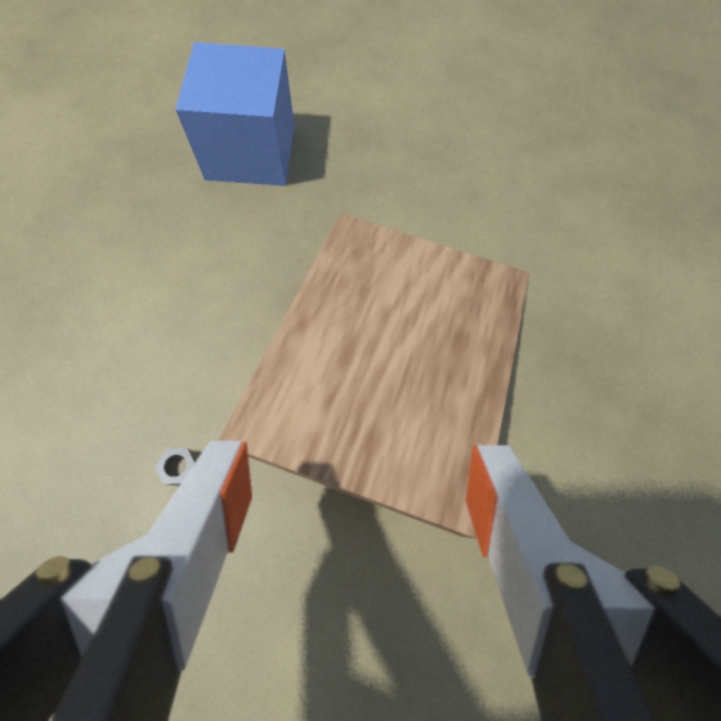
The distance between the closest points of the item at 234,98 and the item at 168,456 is 13.0 centimetres.
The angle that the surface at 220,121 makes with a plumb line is 0 deg.
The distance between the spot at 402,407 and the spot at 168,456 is 8.9 centimetres.
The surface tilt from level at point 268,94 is 1 deg.
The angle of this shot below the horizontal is 70 deg.
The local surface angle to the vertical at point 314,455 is 80 deg.
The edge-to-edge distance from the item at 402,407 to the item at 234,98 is 3.1 centimetres.
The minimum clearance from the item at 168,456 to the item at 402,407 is 1.3 centimetres.
